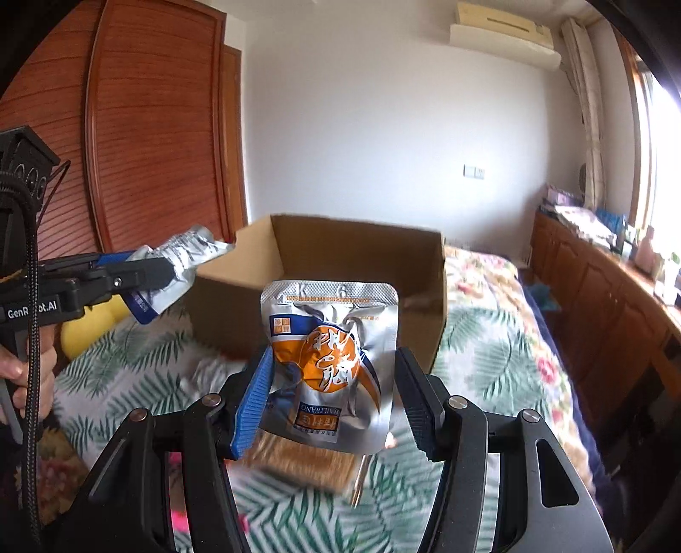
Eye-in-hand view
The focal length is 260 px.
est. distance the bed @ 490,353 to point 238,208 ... 7.3 feet
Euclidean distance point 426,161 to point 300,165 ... 3.3 feet
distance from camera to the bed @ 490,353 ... 1.0 feet
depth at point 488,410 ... 0.7 feet
